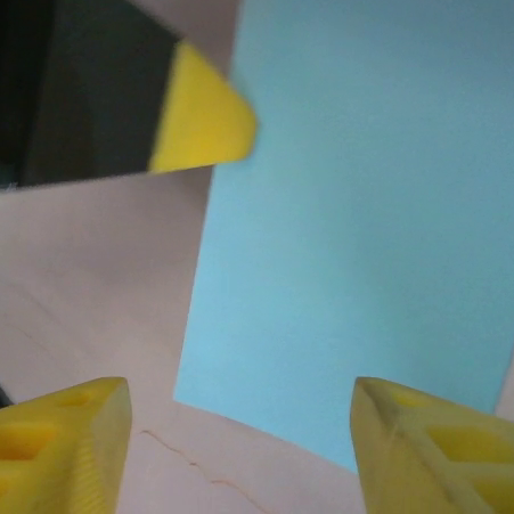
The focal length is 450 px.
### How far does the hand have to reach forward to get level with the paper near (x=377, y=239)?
64 millimeters

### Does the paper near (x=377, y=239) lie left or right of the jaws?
Right

